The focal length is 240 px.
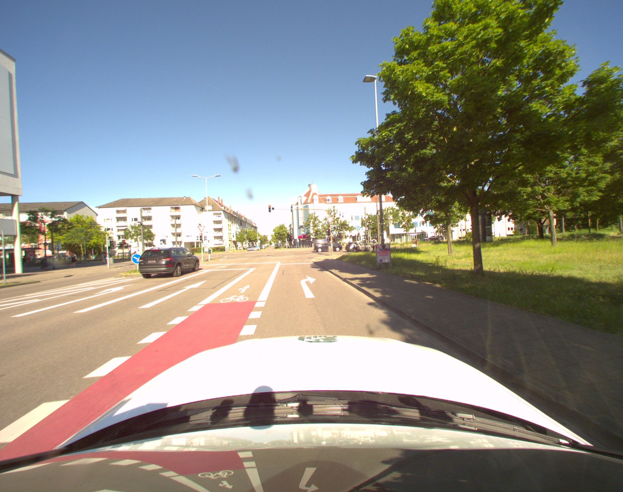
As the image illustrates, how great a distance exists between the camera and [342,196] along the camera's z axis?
78.4 metres

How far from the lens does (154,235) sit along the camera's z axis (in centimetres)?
6270

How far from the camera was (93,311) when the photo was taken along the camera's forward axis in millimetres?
6277

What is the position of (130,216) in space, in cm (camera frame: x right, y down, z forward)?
(-5391, -871, 7195)

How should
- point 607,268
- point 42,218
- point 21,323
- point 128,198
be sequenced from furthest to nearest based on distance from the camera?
point 128,198 > point 42,218 > point 607,268 > point 21,323

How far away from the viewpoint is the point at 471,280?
278 inches

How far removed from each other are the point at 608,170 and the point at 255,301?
96.2 feet

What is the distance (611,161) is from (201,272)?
33140 mm

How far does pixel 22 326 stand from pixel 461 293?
9.88m

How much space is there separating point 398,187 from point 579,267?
24.5ft

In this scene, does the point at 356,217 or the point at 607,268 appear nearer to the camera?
the point at 607,268

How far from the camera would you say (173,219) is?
74367mm

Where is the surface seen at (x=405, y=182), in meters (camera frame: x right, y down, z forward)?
(2.96, -1.97, 7.46)

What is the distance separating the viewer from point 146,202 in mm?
74832

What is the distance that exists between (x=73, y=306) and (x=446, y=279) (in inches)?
438

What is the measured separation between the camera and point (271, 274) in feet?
42.0

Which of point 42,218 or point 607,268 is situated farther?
point 42,218

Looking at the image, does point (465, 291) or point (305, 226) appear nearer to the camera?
point (465, 291)

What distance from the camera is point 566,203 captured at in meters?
16.3

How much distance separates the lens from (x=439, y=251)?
20.0 meters

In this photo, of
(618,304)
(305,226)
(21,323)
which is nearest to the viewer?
(618,304)

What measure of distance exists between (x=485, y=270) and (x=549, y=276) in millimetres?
1798

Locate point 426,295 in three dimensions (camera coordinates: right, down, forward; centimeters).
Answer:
(284, 119, 586)
